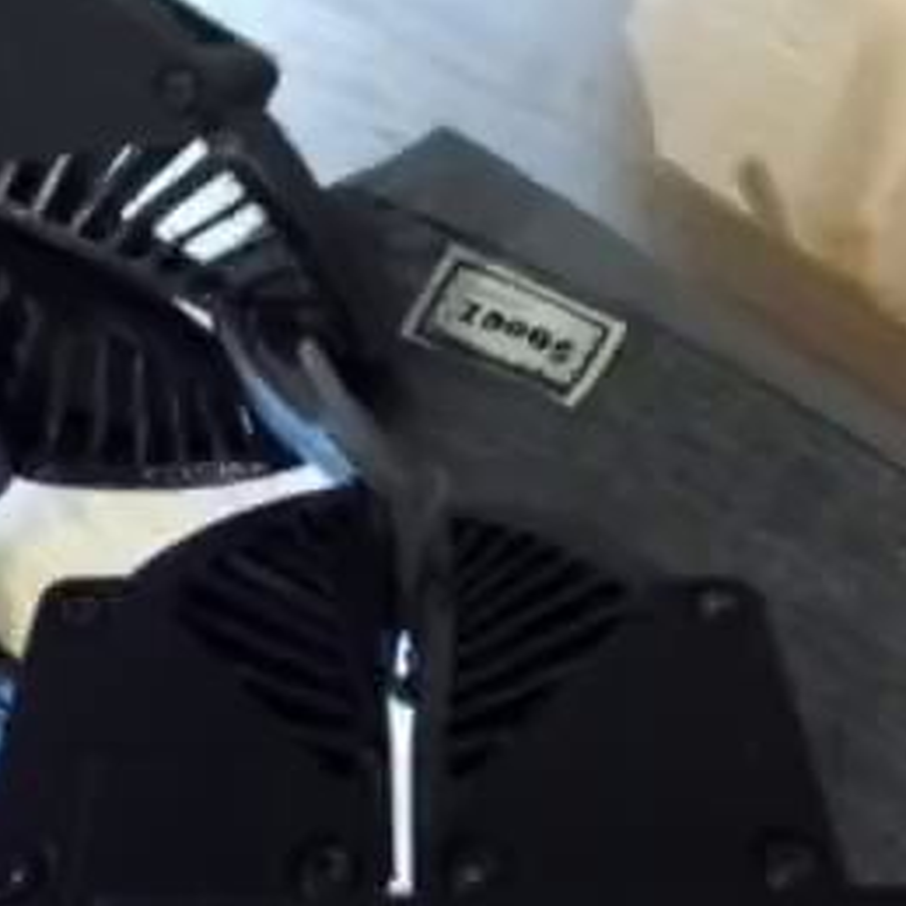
1. Need depth of the small white label seen at [494, 320] from the camera. Answer in inches. Format: JSON
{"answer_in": 9.1}
2. What's the span of the small white label seen at [494, 320] along its longest direction (inches)? Format: JSON
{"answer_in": 1.4}
3. Does the small white label seen at [494, 320] measure less than 2 in from side to side? Format: JSON
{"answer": true}
